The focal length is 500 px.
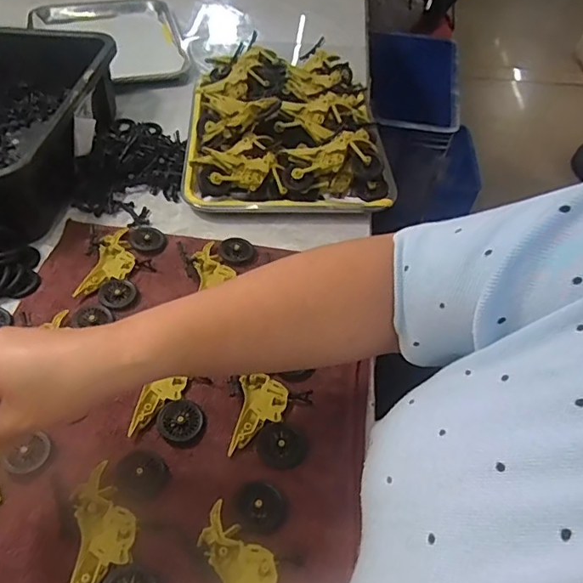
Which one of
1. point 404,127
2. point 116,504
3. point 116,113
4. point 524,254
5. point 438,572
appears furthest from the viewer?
point 404,127

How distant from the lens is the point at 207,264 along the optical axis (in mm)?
534

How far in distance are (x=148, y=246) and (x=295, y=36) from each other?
92.2cm

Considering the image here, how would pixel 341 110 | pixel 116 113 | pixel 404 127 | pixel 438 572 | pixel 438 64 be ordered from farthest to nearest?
pixel 438 64 > pixel 404 127 > pixel 116 113 > pixel 341 110 > pixel 438 572

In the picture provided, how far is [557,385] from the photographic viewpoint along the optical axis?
22.4 cm

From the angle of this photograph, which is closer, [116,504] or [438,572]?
[438,572]

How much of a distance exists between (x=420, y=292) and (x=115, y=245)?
0.35m

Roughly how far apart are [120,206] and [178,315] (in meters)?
0.35

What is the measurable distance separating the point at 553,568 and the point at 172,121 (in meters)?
0.75

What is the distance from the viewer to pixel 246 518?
1.140 ft

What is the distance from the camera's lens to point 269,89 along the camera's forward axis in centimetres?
73.4

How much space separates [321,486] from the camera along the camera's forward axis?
37.7 centimetres

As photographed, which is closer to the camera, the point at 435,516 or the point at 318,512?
the point at 435,516

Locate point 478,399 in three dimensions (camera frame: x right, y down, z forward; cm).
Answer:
(9.7, 5.7, 26.4)

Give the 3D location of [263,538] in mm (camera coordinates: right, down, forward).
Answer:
(-20, 174, 340)

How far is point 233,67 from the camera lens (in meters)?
0.76

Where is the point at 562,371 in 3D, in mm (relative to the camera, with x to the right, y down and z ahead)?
(119, 36, 227)

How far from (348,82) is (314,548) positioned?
687 millimetres

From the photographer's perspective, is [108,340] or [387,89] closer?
[108,340]

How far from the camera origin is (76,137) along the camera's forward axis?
0.61 m

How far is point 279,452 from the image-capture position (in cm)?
39.2

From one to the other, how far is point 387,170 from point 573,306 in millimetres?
431

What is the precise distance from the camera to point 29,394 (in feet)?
0.89
